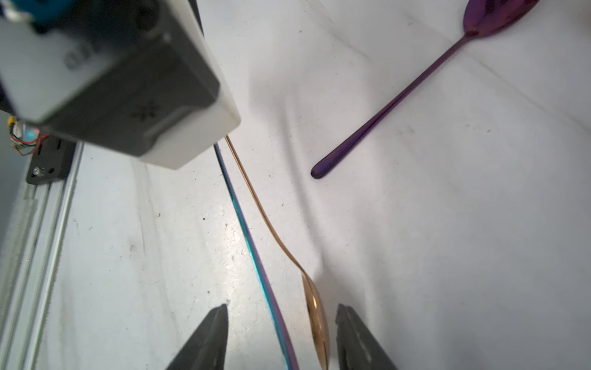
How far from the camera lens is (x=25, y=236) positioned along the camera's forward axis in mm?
272

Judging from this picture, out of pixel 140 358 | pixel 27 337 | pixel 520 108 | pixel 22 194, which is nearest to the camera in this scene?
pixel 520 108

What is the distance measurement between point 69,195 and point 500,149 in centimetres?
43.3

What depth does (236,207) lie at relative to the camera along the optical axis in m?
0.20

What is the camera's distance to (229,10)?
277 mm

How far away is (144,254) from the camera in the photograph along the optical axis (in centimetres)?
21.6

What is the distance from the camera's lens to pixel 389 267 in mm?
160

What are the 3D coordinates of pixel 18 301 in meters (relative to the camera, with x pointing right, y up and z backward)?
(-0.322, -0.126, -0.246)

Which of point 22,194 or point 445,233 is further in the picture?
point 22,194

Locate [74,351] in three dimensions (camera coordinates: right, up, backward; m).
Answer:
(-0.214, -0.150, -0.208)

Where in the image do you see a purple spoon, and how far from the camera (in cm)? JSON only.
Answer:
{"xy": [407, 91], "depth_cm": 18.8}

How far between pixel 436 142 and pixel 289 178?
0.11 meters

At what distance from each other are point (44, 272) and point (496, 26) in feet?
1.60

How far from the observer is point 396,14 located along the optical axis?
8.29 inches

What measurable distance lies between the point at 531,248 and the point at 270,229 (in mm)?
165

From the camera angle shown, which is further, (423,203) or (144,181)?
(144,181)

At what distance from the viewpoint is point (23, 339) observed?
0.23m

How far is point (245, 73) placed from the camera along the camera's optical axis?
0.24 meters
